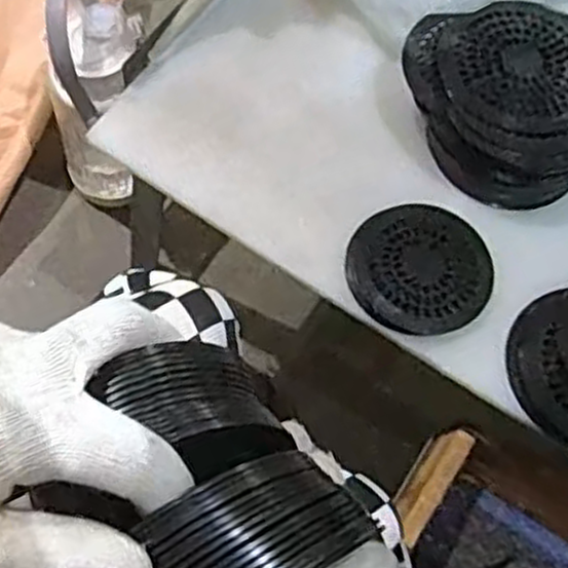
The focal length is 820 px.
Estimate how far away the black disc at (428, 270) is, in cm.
59.4
